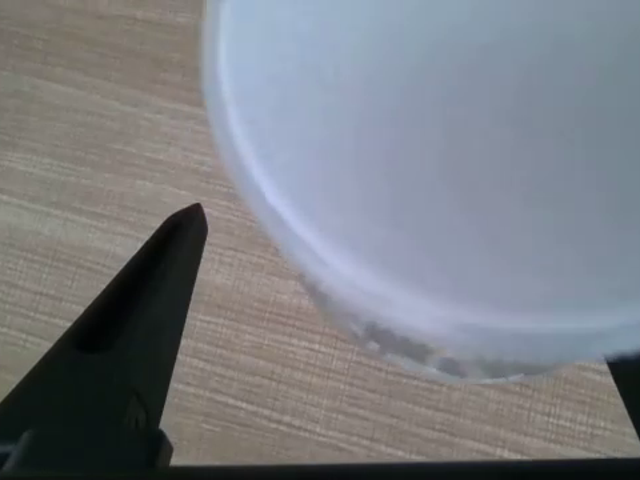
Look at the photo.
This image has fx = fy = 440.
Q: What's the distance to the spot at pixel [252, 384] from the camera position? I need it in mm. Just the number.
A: 223
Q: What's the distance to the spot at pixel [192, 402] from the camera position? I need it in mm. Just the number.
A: 225
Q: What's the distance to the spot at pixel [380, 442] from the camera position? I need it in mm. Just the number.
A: 213
